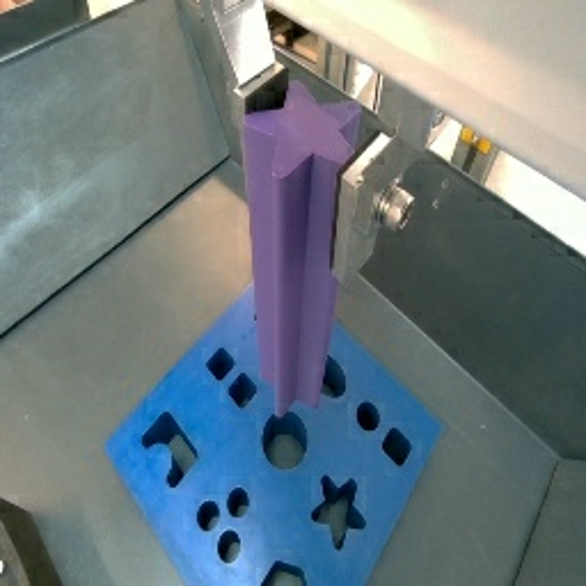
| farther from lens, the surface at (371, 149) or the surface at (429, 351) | the surface at (429, 351) |
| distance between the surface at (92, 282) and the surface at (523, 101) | 506mm |
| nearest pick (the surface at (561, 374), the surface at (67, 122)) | the surface at (561, 374) |
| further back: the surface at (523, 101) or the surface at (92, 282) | the surface at (92, 282) |
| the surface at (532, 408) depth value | 384mm |
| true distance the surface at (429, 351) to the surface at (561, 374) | 131mm |
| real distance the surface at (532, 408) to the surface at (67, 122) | 616mm |
